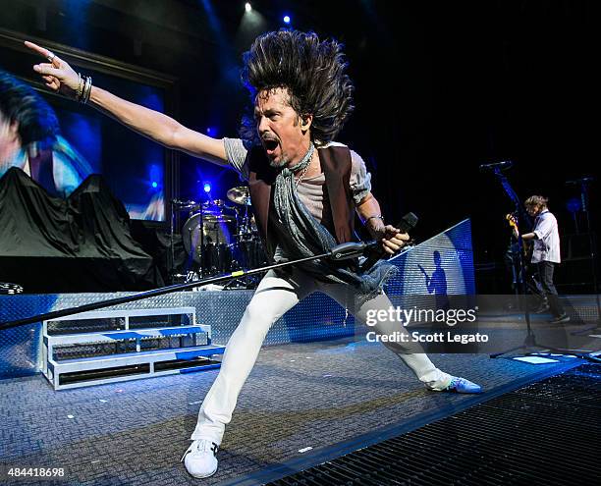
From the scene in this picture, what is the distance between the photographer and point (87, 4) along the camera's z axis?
28.2 feet

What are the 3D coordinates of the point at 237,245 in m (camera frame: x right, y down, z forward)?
(-1.15, 0.05, 7.66)

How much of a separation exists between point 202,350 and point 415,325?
385 cm

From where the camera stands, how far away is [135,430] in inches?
94.0

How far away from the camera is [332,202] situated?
2.24m

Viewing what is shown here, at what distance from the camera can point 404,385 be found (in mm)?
3258

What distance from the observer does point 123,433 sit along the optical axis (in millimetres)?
2342

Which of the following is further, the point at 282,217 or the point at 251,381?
the point at 251,381

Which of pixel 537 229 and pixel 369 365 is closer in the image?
pixel 369 365

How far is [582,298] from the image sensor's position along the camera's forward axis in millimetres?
6902

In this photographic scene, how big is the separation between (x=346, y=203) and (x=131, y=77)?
27.9 ft

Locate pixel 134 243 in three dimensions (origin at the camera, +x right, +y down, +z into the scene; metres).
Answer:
(-2.89, 0.02, 7.31)

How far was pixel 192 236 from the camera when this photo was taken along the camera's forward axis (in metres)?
8.16

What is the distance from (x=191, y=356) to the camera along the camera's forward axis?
4.08 m

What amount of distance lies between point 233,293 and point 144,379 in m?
1.73

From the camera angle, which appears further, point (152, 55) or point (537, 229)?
point (152, 55)

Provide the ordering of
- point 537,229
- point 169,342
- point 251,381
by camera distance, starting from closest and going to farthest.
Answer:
point 251,381 → point 169,342 → point 537,229

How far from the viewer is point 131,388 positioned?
348 cm

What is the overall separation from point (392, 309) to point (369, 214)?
633mm

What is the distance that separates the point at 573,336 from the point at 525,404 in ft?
11.8

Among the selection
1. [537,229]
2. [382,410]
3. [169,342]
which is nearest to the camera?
[382,410]

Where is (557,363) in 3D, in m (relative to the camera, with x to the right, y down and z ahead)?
(2.34, 1.10, 3.84)

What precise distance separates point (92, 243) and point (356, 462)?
20.9 ft
